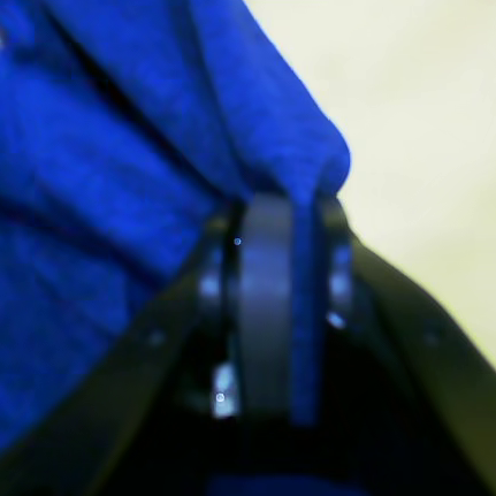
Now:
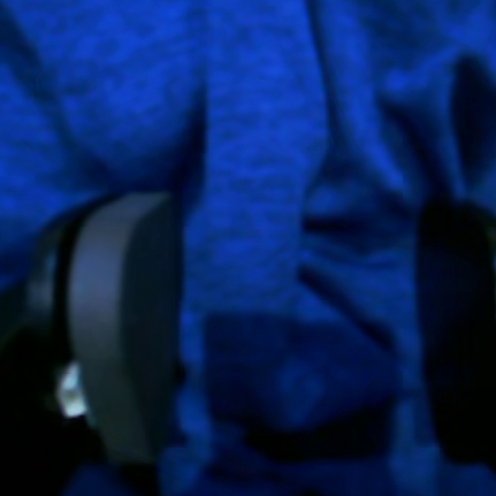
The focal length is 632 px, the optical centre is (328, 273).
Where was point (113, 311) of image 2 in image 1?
moved
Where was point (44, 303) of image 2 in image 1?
on the gripper
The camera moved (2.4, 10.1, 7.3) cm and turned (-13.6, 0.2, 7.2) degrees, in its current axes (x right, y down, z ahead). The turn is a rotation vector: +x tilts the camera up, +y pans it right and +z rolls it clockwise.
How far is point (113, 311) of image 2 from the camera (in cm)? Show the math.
Match in image 1: it moved, so can't triangulate
Estimated depth ≈ 8.1 cm
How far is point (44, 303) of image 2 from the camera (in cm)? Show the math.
Match in image 1: it moves with the camera, so can't triangulate
Estimated depth ≈ 7.9 cm
